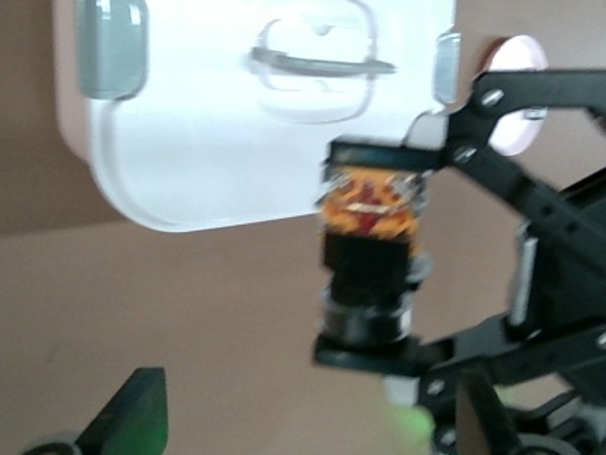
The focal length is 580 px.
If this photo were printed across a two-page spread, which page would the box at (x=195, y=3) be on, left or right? Left
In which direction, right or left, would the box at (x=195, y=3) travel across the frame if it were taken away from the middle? Left
